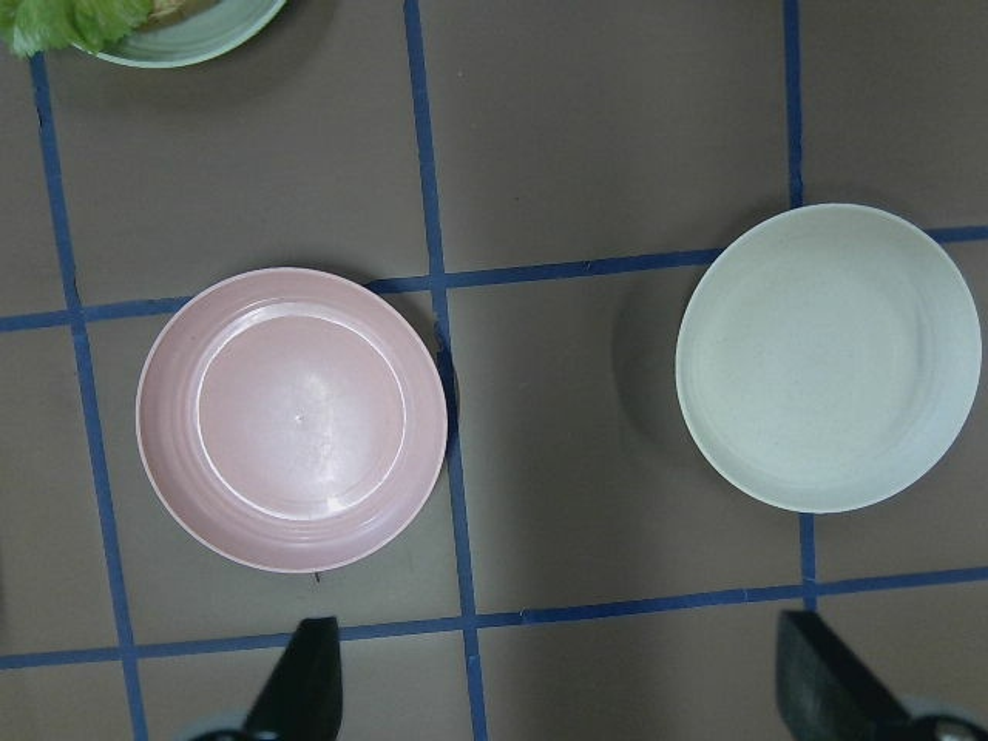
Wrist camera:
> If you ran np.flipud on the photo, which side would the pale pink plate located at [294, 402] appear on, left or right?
Left.
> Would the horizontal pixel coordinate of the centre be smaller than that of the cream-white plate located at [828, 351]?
Yes.
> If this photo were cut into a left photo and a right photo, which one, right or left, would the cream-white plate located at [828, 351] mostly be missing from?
Left.
